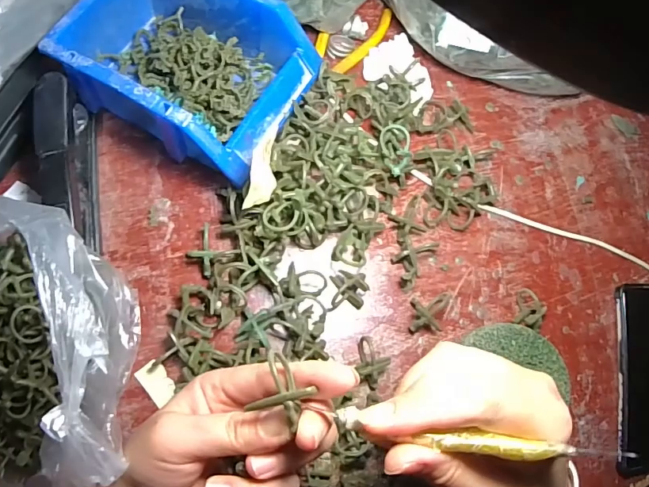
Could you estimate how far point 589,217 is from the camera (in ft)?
1.277

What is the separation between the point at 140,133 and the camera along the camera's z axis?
1.163 ft

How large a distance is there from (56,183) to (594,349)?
0.428 metres

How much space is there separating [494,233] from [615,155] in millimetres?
173

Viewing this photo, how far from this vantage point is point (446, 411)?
17.7 centimetres

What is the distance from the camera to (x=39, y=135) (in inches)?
11.42

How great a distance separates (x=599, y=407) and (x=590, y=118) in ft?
0.895

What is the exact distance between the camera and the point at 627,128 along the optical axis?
1.387ft

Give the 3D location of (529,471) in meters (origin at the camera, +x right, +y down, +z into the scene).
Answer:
(0.091, 0.103, 0.188)

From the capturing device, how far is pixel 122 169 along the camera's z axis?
34.7cm

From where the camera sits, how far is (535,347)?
1.061 ft

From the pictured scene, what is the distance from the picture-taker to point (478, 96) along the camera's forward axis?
40.6 centimetres

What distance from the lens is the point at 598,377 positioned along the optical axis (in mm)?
347

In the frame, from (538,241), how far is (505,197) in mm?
46

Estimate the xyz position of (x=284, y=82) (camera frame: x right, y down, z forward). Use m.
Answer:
(-0.029, -0.116, 0.340)

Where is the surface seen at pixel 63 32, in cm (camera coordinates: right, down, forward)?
(-18.6, -14.7, 28.8)
